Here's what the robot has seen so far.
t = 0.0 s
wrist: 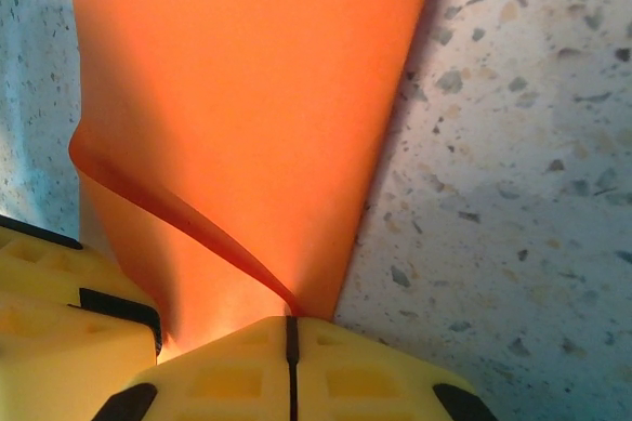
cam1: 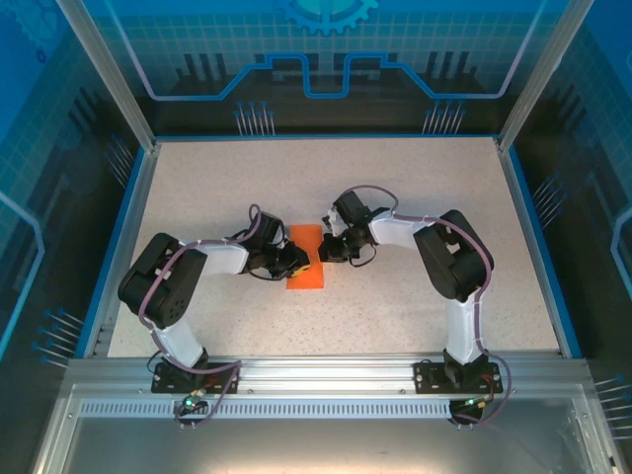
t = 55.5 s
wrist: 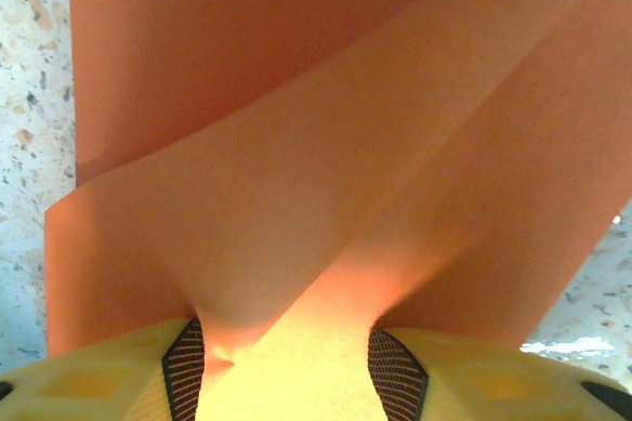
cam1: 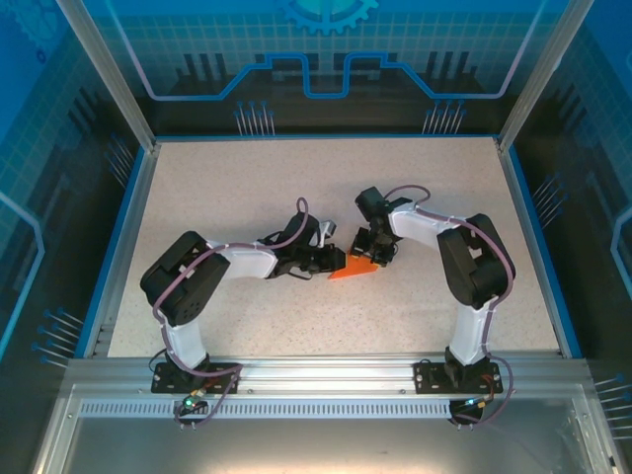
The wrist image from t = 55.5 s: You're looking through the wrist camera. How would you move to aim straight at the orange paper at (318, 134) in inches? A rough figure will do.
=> right: 0 inches, up: 2 inches
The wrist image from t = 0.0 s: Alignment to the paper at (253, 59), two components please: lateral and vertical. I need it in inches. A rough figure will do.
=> left: 0 inches, up: 2 inches
